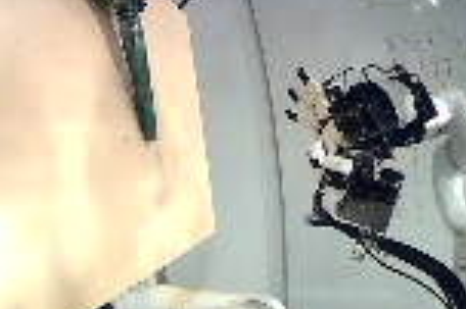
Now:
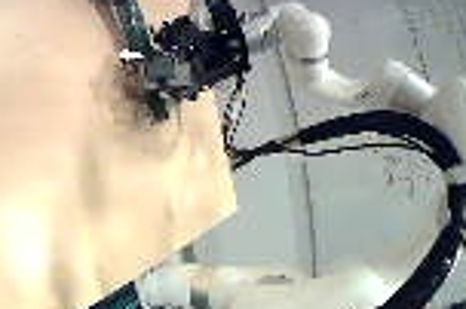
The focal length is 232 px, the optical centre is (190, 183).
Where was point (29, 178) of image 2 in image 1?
[15, 190]
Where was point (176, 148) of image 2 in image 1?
[162, 167]
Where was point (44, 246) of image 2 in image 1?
[26, 261]
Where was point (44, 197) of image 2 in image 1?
[29, 211]
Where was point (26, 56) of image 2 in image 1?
[23, 60]
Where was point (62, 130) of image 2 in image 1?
[53, 142]
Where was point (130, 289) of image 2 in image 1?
out of view
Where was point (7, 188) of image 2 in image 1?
out of view
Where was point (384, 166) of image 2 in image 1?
hidden
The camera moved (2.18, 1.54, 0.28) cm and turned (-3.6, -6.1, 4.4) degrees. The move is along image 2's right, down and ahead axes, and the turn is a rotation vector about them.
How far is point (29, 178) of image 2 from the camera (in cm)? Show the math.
Match in image 1: (15, 190)
Lens distortion: too large to triangulate
Depth ≈ 28.0 cm
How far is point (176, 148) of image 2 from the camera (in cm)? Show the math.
Match in image 1: (162, 167)
Lens distortion: small
Corrected for the turn = (162, 167) rotated by (3.6, 6.1, -4.4) degrees = (185, 154)
Shift in x = 185 − 176 = 9 px, too small to triangulate
Depth ≈ 54.8 cm
